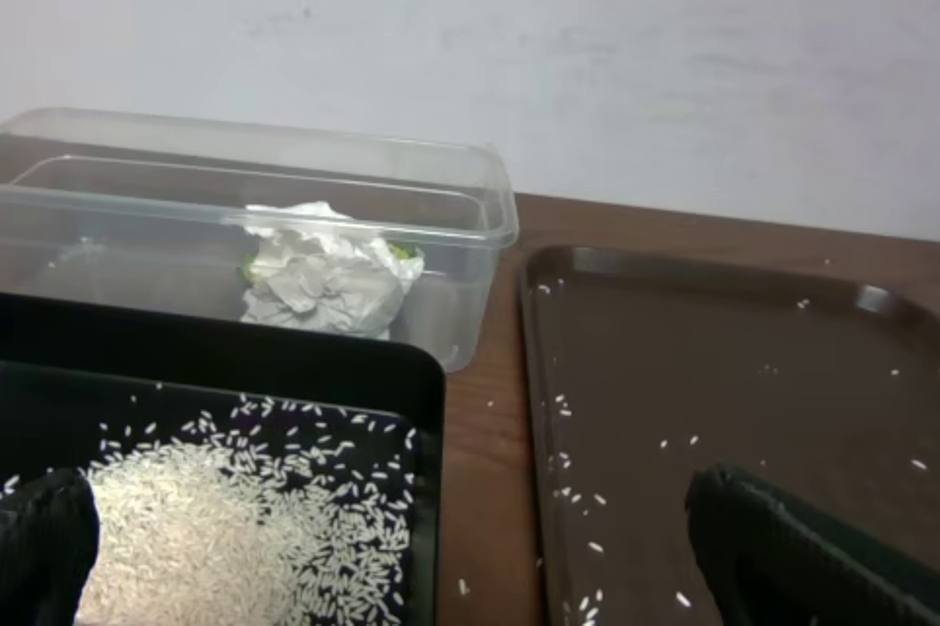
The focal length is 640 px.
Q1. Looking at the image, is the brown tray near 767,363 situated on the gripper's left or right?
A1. I'm going with right.

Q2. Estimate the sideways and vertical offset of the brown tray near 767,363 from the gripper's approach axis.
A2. Shift 0.242 metres to the right and 0.155 metres down.

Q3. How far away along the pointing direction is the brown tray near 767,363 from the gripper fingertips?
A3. 0.268 metres from the fingertips.

